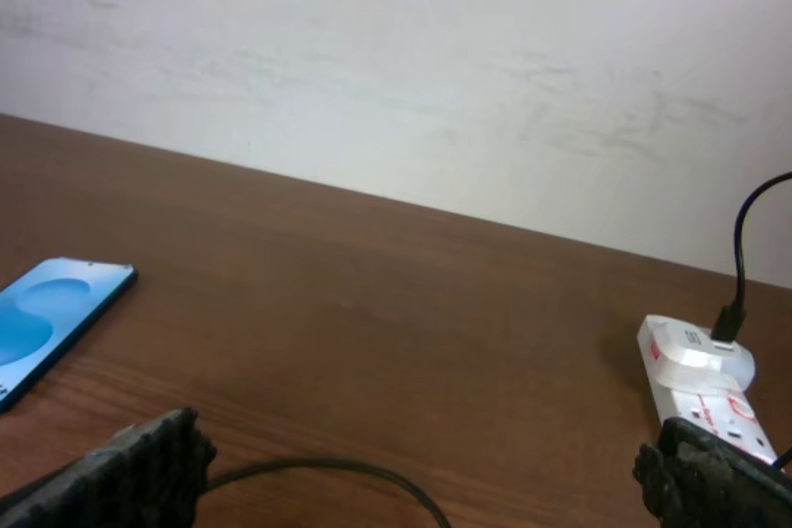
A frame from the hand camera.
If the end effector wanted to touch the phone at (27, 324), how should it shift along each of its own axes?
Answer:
28 cm to the left; 10 cm down; 20 cm forward.
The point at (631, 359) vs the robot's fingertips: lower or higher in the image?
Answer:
Higher.
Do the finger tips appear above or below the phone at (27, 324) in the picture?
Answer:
Below.
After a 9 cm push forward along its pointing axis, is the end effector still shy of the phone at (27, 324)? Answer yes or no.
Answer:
Yes
